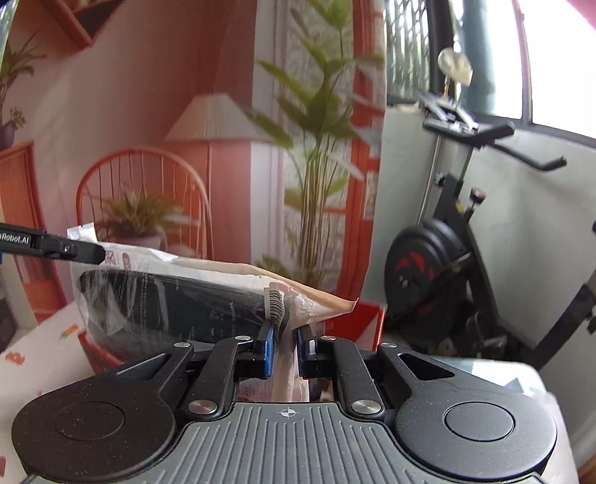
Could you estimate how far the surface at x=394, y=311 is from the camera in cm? approximately 111.6cm
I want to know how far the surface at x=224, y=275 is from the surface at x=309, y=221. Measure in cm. approximately 66.9cm
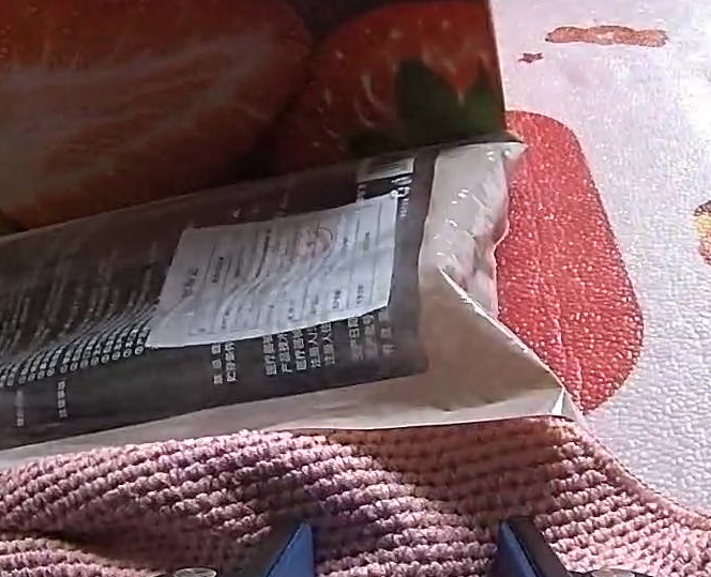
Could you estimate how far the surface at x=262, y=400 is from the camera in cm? approximately 19.0cm
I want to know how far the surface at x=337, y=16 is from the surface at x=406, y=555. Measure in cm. approximately 18.4cm
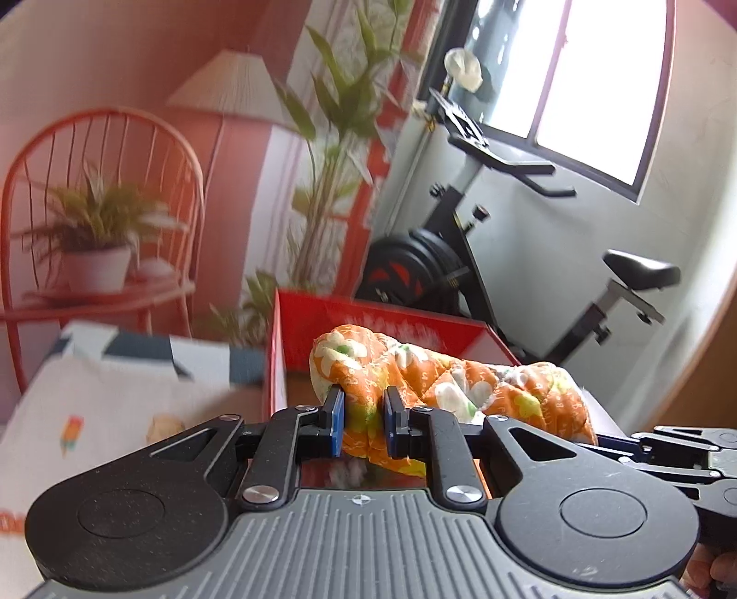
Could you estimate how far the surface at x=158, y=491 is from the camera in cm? approximately 5.4cm
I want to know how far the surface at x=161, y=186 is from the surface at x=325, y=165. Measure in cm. approximately 37.3cm
